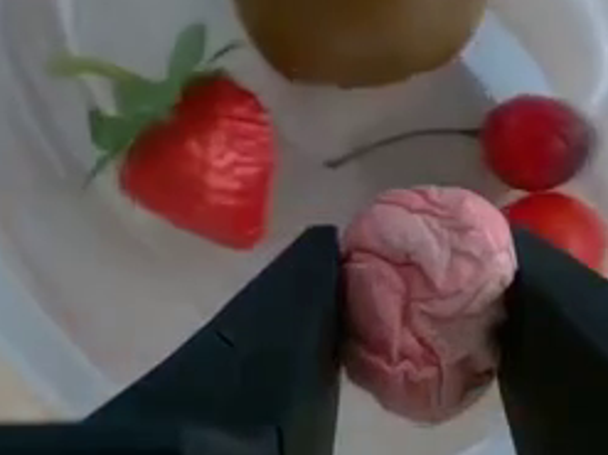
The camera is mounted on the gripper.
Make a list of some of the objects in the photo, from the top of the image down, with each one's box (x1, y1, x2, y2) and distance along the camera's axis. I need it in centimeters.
1. red strawberry: [49, 25, 276, 251]; 15.6 cm
2. red cherry: [480, 96, 596, 192]; 17.4 cm

